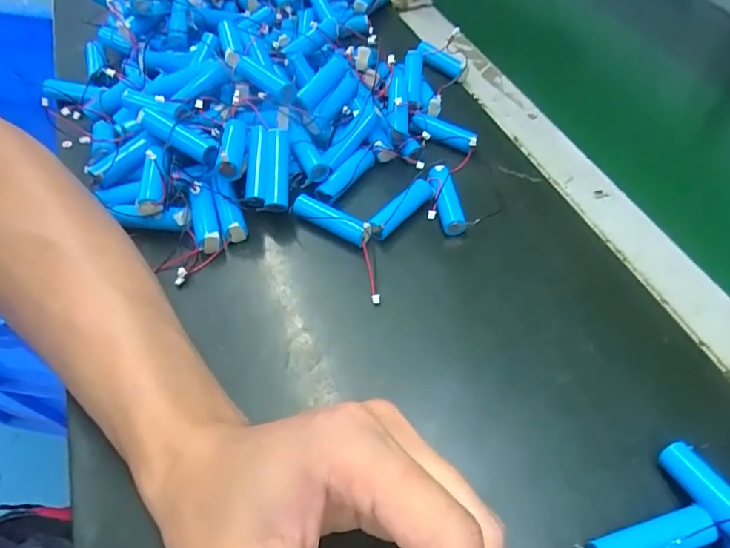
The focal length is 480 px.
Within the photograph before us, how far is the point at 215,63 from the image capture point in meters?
0.325

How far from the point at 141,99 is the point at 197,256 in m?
0.115

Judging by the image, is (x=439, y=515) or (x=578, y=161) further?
(x=578, y=161)

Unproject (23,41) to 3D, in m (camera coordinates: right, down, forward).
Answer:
(-0.473, -0.323, 0.693)

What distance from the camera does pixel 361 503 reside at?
5.14 inches

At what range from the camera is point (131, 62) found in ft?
1.247

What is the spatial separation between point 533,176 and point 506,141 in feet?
0.123

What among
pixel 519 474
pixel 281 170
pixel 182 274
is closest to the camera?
pixel 519 474

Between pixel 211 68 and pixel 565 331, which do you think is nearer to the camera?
pixel 565 331

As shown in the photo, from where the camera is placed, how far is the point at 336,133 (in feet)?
1.121

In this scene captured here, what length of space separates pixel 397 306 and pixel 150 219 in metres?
0.153

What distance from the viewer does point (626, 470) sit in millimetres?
211

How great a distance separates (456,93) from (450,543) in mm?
358

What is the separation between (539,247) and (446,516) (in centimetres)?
19.6

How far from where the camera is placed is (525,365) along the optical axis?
24.1cm

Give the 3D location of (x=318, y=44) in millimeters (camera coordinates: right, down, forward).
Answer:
(-33, -164, 342)

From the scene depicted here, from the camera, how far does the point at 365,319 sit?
0.884ft

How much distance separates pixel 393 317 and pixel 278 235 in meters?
0.089

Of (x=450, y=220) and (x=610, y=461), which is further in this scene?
(x=450, y=220)

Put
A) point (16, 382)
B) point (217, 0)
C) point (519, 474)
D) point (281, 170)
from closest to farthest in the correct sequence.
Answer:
point (519, 474)
point (281, 170)
point (217, 0)
point (16, 382)

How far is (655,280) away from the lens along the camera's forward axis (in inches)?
10.74

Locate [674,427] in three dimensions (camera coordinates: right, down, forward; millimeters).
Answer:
(147, 73, 220)

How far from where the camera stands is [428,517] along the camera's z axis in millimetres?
125
